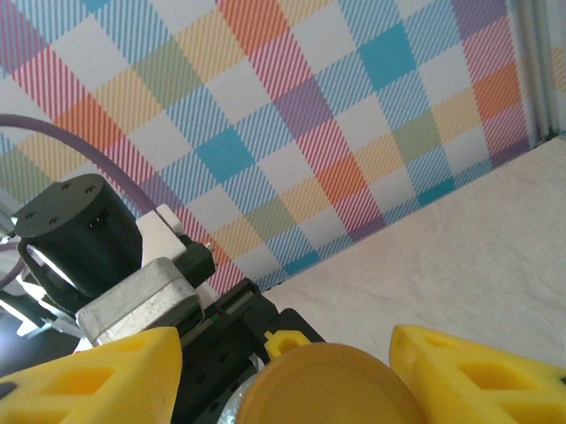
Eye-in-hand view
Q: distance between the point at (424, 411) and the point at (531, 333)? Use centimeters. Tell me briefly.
Roughly 49.0 cm.

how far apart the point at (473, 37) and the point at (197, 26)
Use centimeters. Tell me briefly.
roughly 49.0 cm

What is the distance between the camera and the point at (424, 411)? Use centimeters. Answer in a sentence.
The point at (424, 411) sits about 7.3 cm away.

